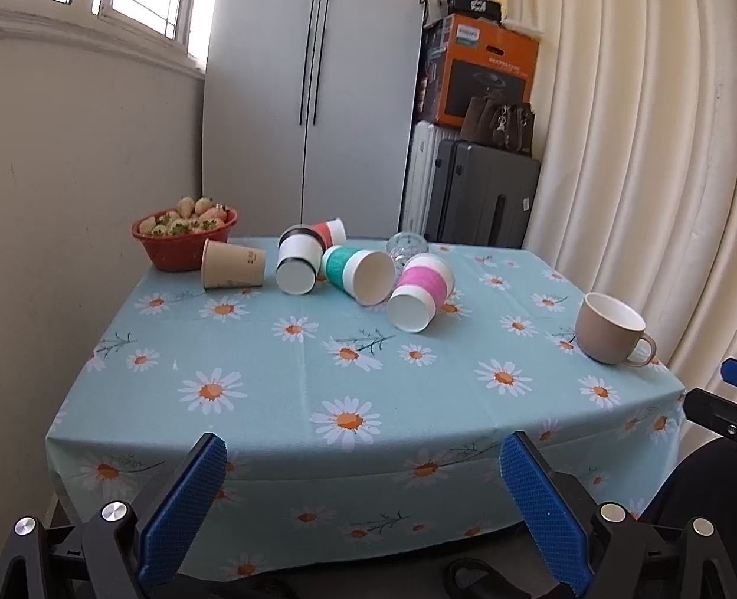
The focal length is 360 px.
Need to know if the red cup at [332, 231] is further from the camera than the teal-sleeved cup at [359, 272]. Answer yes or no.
yes

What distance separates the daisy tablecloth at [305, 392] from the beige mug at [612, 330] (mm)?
about 380 millimeters

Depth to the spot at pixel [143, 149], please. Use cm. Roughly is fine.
about 96 centimeters

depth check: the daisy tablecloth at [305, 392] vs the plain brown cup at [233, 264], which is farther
the plain brown cup

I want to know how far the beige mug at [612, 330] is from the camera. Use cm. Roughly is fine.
about 39 centimeters

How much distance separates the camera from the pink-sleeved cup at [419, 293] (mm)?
about 421 millimeters

